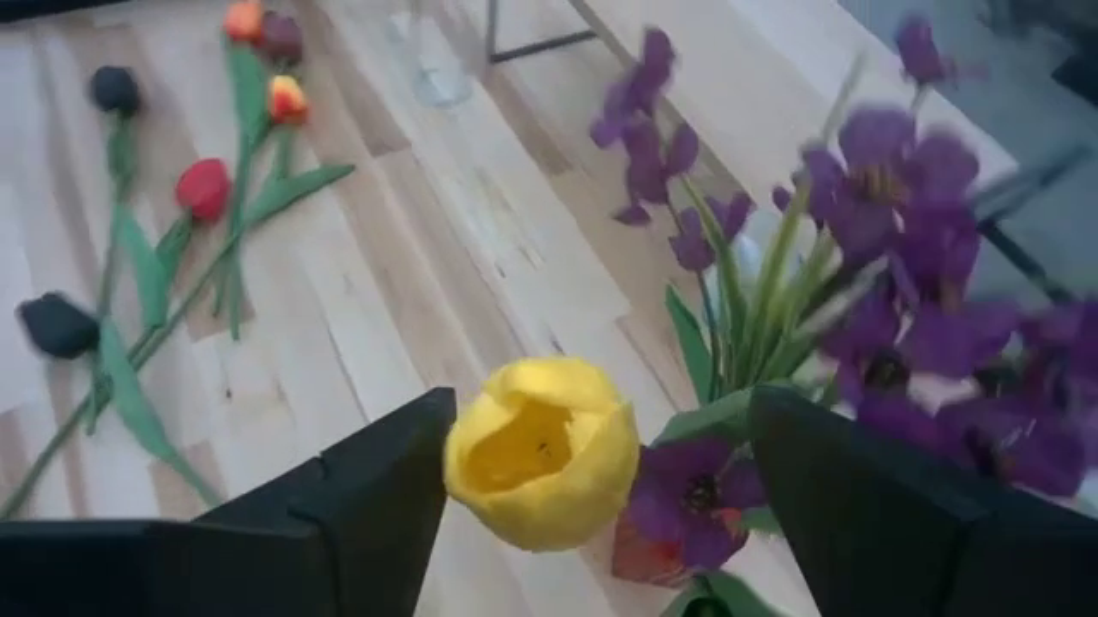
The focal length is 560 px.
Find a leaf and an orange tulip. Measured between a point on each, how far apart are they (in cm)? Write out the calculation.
Leaf: at (150, 276), depth ~ 40.1 cm
Orange tulip: at (287, 103), depth ~ 48.2 cm
Gap in the image plane ~ 16.8 cm
Depth gap = 48.2 - 40.1 = 8.1 cm
Straight-line distance = sqrt(gap in the image plane**2 + depth gap**2) = sqrt(16.8**2 + 8.1**2) = 18.7 cm
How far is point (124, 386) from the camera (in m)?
0.363
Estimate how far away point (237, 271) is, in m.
0.424
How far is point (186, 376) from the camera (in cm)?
38.3
